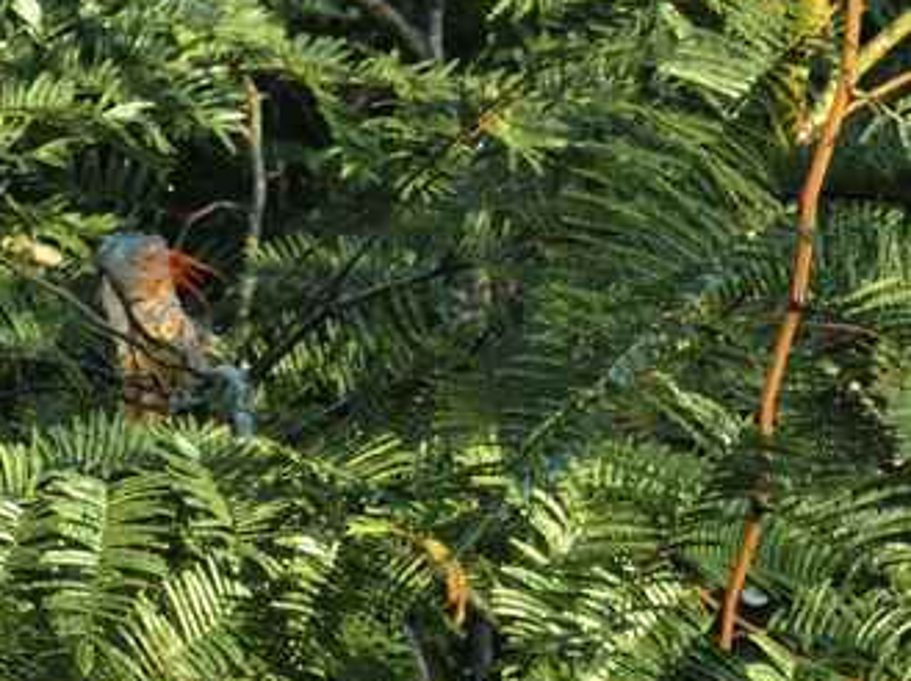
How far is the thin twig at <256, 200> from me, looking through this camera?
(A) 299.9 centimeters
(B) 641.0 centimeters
(A)
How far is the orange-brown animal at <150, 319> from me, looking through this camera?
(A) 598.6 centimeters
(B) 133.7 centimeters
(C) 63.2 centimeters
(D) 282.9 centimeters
(D)
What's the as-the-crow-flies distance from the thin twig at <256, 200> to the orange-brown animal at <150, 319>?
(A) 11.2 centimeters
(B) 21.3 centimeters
(B)
